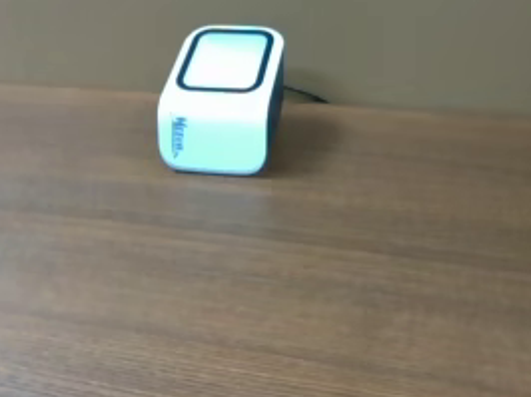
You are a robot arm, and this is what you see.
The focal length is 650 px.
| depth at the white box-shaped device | 50cm |
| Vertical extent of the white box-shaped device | 9cm |
